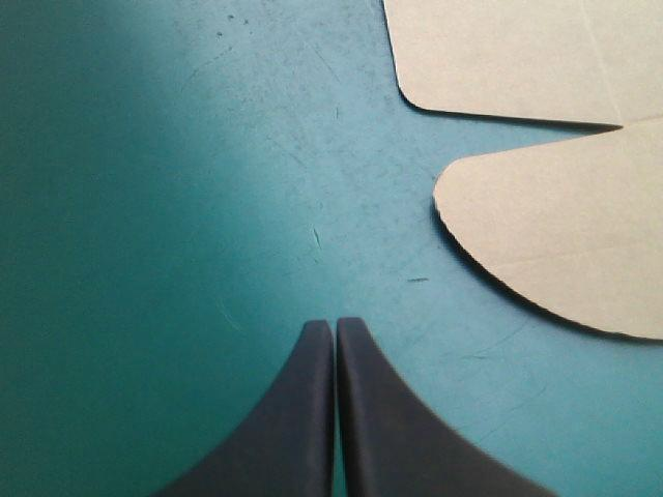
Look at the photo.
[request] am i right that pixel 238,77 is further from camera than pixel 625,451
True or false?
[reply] true
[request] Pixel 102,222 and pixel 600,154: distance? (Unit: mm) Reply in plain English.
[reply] distance from pixel 102,222 to pixel 600,154 is roughly 243 millimeters
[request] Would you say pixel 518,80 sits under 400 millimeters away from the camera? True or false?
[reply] true
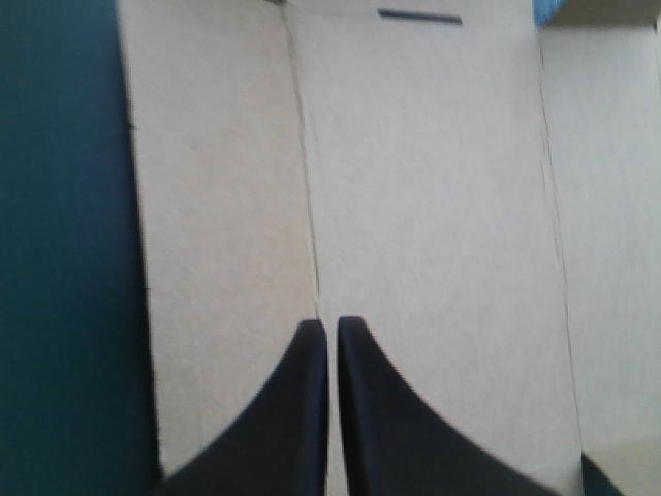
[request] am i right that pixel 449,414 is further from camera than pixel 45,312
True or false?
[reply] true
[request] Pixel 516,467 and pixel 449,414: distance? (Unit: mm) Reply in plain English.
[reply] distance from pixel 516,467 to pixel 449,414 is roughly 59 millimeters
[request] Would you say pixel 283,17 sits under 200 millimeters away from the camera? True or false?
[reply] false
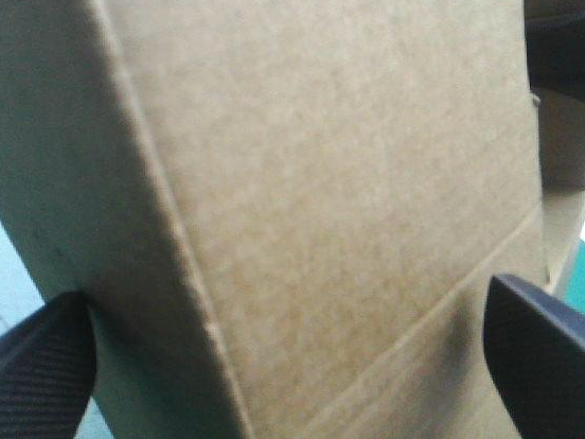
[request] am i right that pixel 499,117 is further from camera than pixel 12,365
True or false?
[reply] true
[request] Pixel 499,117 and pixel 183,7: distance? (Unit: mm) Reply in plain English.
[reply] distance from pixel 499,117 to pixel 183,7 is roughly 95 millimeters
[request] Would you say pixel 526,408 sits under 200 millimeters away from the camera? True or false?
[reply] true
